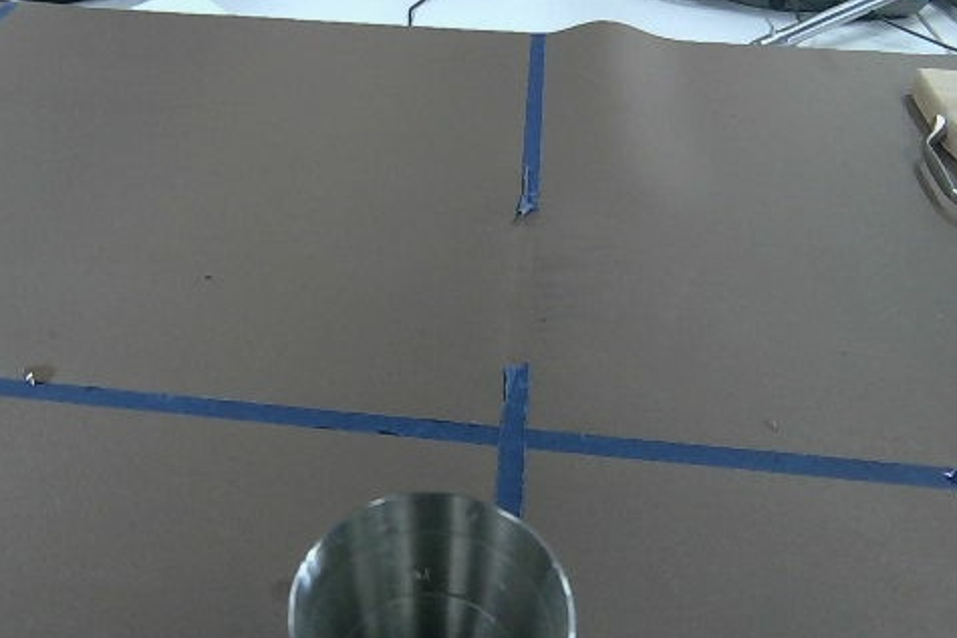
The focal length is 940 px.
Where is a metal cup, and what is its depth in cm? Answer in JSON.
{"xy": [432, 604], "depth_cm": 18.0}
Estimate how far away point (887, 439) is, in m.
0.35
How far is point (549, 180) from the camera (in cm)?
50.4
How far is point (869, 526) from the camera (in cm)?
31.5
